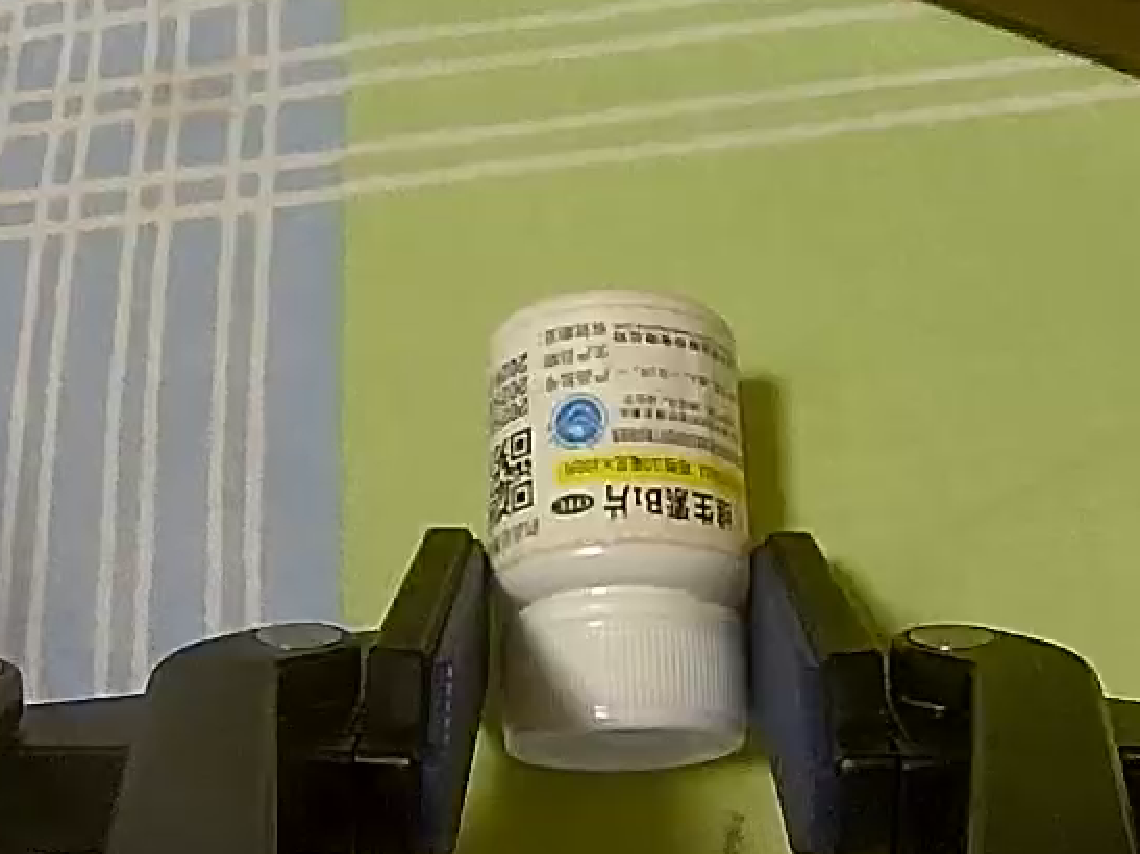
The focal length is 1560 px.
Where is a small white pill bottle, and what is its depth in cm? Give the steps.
Position in the image: (613, 509)
Endpoints: (486, 530), (747, 530)
Apparent size = 747 - 486 = 261 px
Physical size ≈ 2.3 cm
Distance = focal length · physical size / apparent size = 1560 · 2.3 / 261 = 13.7 cm
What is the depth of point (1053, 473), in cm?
17.4
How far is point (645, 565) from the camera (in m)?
0.134
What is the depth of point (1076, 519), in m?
0.171
